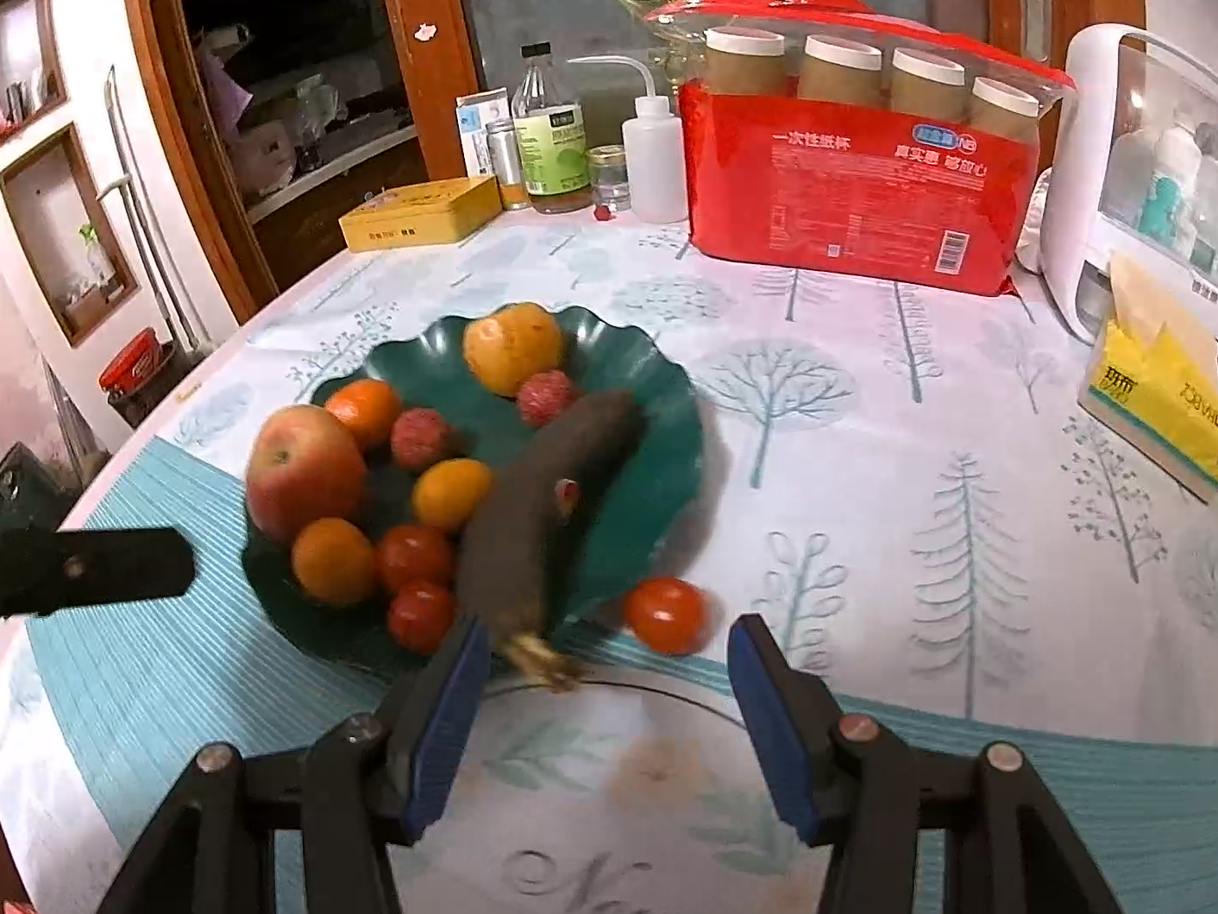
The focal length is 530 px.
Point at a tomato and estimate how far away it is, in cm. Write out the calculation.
Location: (665, 611)
Edges: (624, 615), (706, 615)
Span in the image = 706 - 624 = 82 px
Physical span ≈ 2.9 cm
Depth = focal length · physical span / span in the image = 530 · 2.9 / 82 = 18.7 cm
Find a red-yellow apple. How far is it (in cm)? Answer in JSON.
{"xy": [305, 471], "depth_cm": 20.6}
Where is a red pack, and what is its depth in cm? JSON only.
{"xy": [789, 183], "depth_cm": 32.2}
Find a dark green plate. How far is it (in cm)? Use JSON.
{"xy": [598, 564], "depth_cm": 20.8}
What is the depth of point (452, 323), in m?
0.328
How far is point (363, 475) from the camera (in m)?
0.231
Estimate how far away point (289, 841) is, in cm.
14.7
